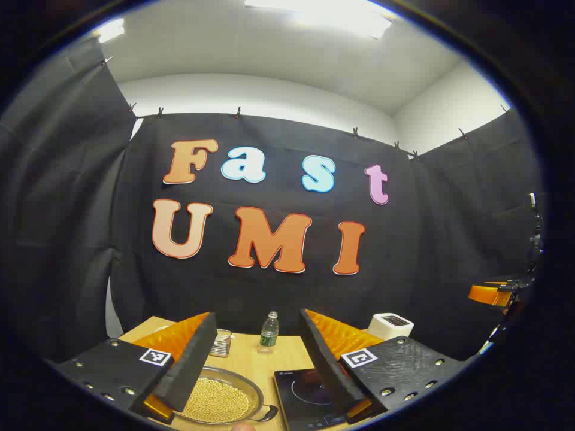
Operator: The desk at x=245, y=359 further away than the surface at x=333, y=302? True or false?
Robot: False
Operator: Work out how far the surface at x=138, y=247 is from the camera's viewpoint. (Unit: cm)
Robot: About 75.1 centimetres
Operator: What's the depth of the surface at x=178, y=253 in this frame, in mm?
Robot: About 785 millimetres
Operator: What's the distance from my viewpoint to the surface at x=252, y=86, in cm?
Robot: About 134.7 centimetres
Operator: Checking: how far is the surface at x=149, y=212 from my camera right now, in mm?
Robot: About 782 millimetres
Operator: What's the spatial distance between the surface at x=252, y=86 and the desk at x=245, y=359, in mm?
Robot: About 2095 millimetres
